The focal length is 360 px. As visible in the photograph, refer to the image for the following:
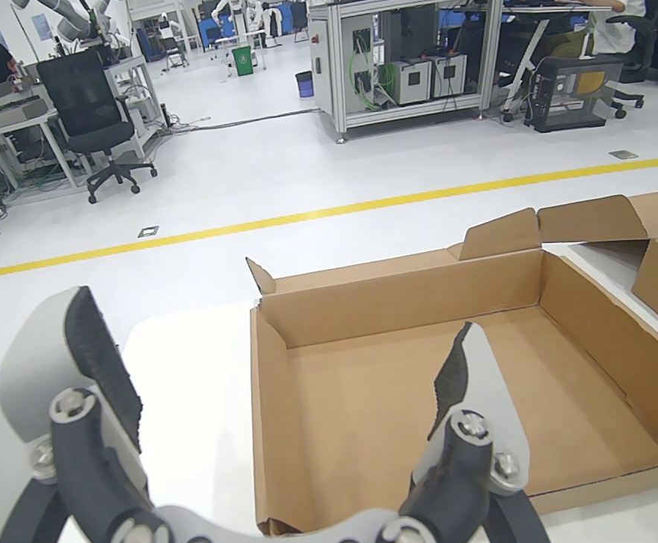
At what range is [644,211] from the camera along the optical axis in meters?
0.460

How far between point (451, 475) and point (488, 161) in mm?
2742

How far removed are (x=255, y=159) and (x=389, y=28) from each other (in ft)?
5.061

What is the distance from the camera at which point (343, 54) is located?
281.9 cm

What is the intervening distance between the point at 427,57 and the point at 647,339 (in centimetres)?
329.7

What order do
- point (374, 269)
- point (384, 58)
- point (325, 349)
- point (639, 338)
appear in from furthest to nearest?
point (384, 58), point (374, 269), point (325, 349), point (639, 338)

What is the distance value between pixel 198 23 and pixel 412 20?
448.6 cm

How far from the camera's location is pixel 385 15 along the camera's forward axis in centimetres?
313.4

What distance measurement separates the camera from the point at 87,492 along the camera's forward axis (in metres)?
0.059

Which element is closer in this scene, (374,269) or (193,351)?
(193,351)

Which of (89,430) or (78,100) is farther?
(78,100)

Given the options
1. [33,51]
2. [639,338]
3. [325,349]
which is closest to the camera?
[639,338]

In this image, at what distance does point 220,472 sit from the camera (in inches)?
11.76

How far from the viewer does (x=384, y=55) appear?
3.246m

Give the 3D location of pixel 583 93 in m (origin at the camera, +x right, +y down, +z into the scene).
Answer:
(1.835, -1.287, 2.877)

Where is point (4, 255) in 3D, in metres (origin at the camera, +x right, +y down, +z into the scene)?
(-2.273, -0.137, 2.182)

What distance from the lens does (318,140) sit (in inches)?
123.33

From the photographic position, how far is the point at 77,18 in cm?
292.9

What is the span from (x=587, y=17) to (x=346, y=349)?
370.1cm

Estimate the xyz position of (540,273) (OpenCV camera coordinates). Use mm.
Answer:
(227, 3, 420)

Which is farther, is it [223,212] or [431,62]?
[431,62]

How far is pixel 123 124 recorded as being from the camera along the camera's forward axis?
2.620 m

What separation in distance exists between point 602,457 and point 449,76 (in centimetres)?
331.3
